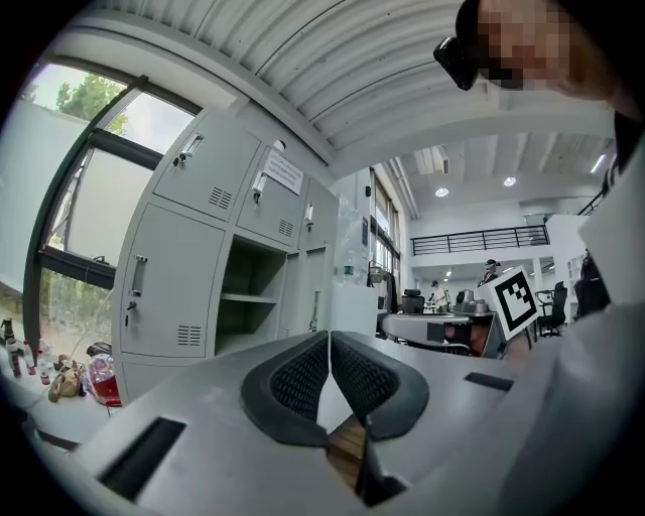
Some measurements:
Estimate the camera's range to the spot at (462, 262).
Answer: 4.871m
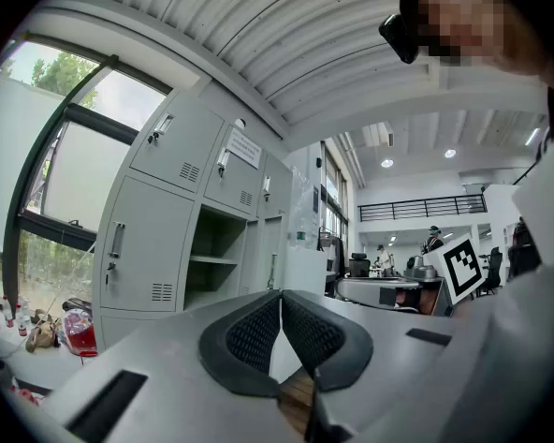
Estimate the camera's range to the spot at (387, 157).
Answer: 4.714m
